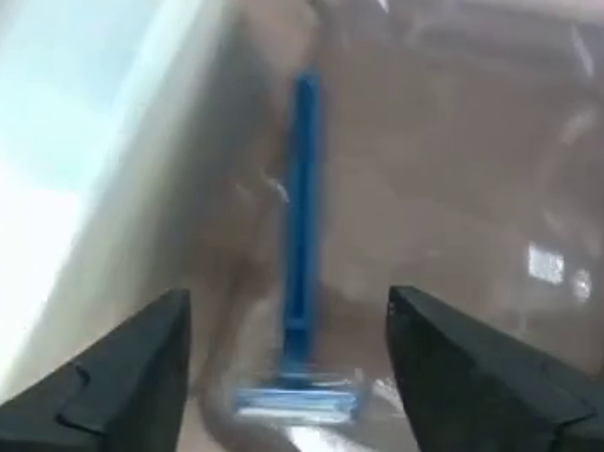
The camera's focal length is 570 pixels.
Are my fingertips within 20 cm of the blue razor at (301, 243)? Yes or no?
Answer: yes
